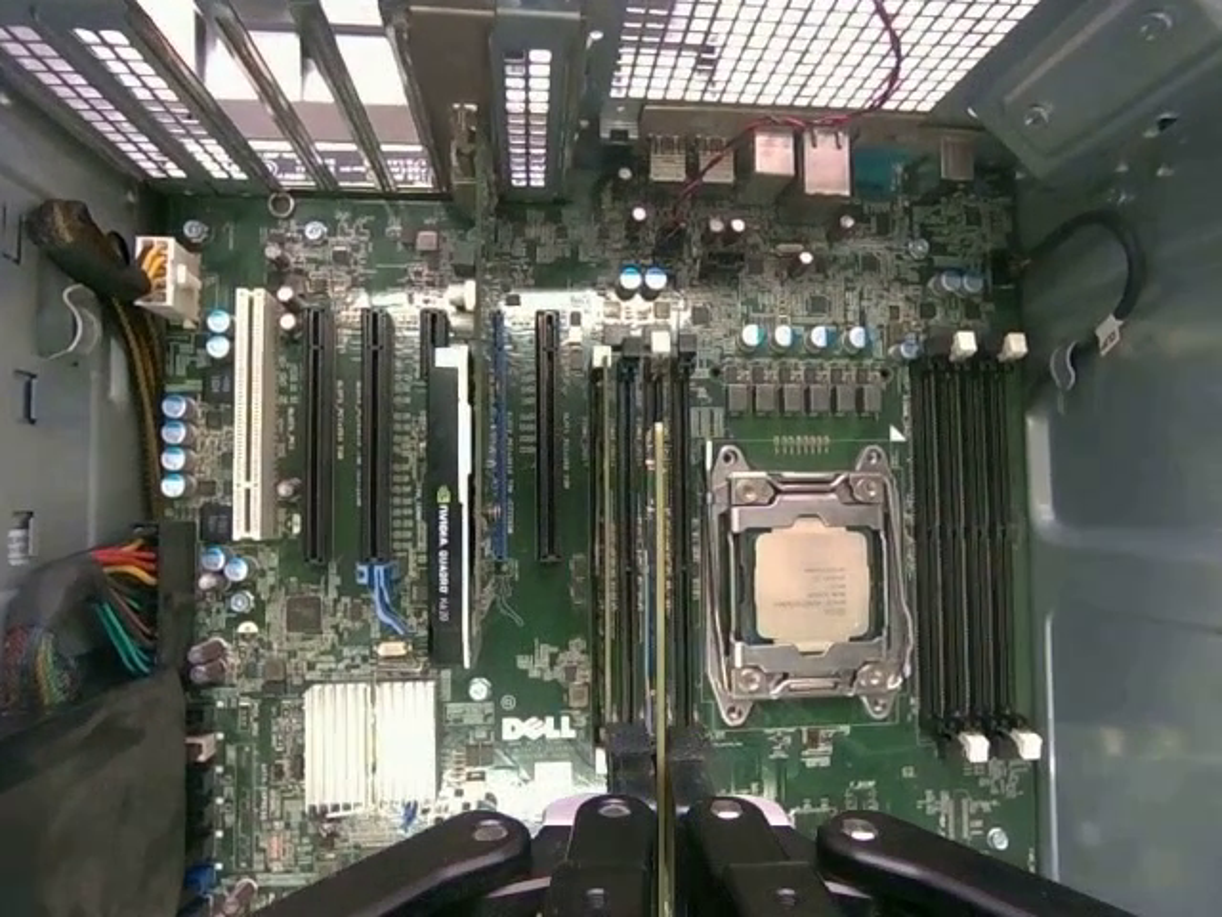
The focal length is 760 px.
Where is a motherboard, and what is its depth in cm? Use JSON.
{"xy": [541, 478], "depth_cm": 27.0}
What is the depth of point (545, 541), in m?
0.27
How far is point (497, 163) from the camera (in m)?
0.25
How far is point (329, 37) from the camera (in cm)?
18.4
